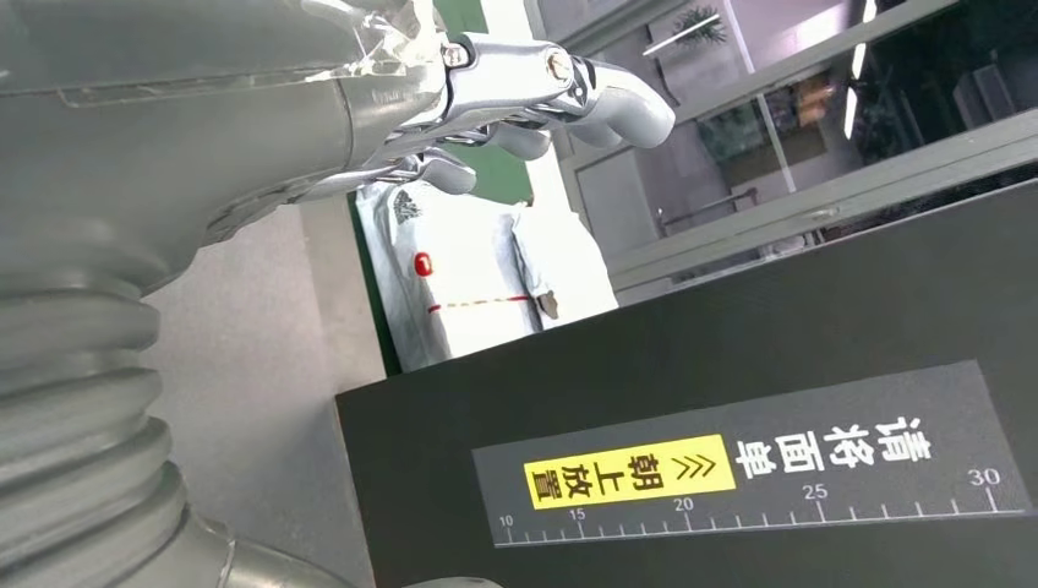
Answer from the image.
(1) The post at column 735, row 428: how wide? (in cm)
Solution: 4.6 centimetres
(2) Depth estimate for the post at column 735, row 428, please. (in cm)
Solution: 19.0 centimetres
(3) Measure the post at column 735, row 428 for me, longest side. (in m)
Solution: 0.193 metres
